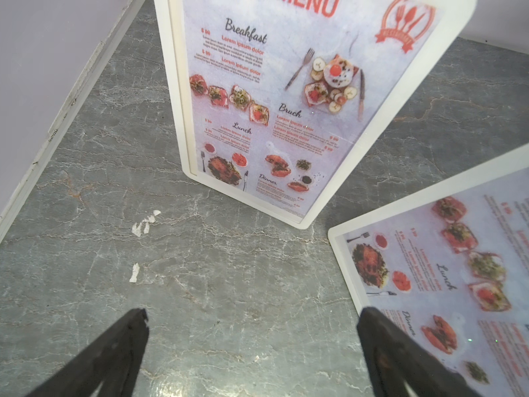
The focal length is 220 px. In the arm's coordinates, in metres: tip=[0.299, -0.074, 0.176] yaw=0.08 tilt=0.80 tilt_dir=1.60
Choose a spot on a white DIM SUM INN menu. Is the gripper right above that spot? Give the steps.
White DIM SUM INN menu: at (292, 79)
Going straight down, the gripper lands at: (240, 294)
Error right in the picture ~ 0.030 m
Error up in the picture ~ 0.132 m
Picture right, in the arm's axes = (cos(yaw), sin(yaw)) = (cos(0.08), sin(0.08)) = (0.997, 0.080)
Picture up, in the arm's axes = (-sin(yaw), cos(yaw)) = (-0.080, 0.997)
Move = error right * picture right + error up * picture up = 0.030 * (0.997, 0.080) + 0.132 * (-0.080, 0.997) = (0.019, 0.134) m
Target = tip + move = (0.299, -0.074) + (0.019, 0.134) = (0.318, 0.060) m
Length of the move = sqrt(0.019**2 + 0.134**2) = 0.135 m
Lined up (within 0.02 m)? 0.135 >= 0.02, so no
